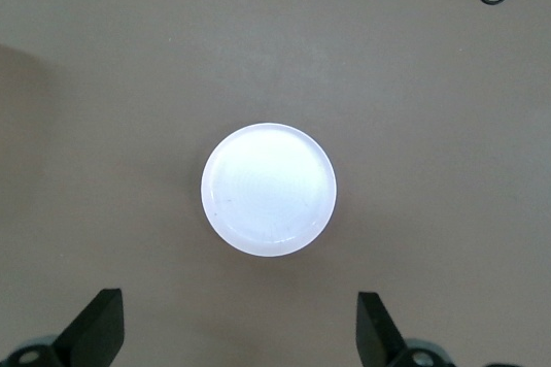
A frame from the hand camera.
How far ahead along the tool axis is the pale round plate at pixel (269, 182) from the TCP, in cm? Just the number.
39.7

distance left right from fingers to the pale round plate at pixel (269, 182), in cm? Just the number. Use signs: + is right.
1.3

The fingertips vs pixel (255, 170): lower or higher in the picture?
lower

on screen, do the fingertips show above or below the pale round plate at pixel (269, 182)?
below

